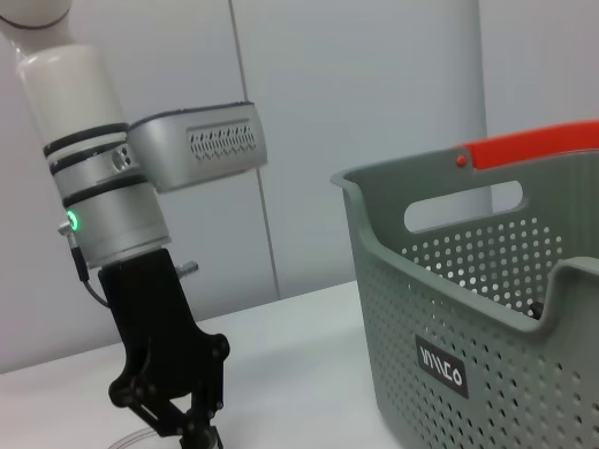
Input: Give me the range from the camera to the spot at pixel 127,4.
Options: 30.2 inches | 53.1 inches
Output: 30.2 inches
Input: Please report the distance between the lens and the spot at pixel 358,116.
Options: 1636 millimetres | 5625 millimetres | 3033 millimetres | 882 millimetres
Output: 882 millimetres
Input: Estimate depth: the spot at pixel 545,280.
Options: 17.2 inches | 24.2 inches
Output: 24.2 inches
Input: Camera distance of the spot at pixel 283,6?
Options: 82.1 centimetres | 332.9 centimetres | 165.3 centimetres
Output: 82.1 centimetres
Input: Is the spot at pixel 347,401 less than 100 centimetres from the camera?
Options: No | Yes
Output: Yes
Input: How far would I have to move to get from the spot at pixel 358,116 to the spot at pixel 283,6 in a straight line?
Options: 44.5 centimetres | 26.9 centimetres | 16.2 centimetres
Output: 16.2 centimetres
